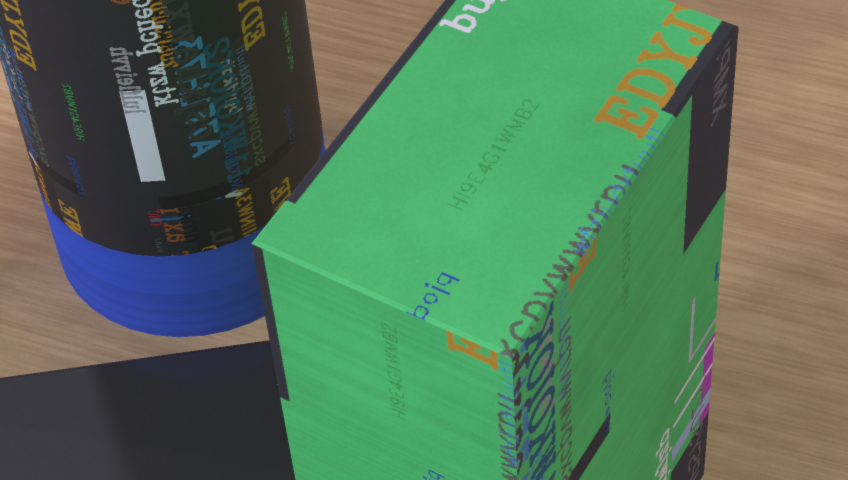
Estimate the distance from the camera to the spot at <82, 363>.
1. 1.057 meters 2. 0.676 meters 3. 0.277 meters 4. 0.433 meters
2

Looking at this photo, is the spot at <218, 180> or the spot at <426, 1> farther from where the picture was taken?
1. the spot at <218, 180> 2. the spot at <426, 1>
2

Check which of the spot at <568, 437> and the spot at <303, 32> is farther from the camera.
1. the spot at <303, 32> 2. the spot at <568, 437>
1

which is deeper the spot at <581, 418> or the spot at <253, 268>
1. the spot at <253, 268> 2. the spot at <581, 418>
1

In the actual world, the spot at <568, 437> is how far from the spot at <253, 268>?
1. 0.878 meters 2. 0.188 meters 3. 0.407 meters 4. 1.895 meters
2

